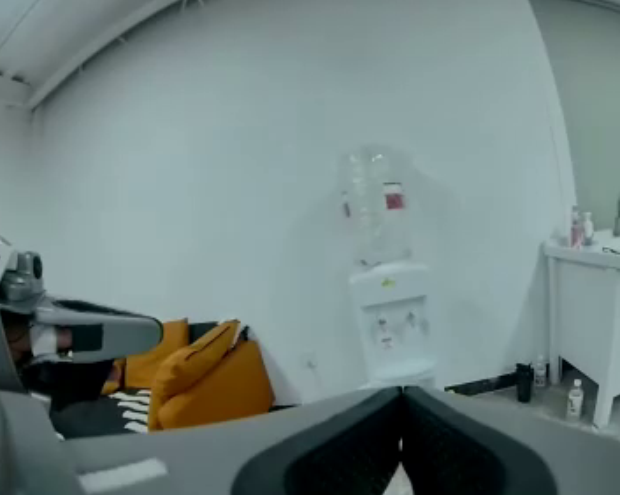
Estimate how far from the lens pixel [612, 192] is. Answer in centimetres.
91.5 centimetres

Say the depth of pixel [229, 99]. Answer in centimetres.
151.8 centimetres

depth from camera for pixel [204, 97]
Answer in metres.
1.570 metres

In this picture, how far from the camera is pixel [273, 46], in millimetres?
1421 millimetres

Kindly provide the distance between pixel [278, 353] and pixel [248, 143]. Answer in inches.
47.2 inches

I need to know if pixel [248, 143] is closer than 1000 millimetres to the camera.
no

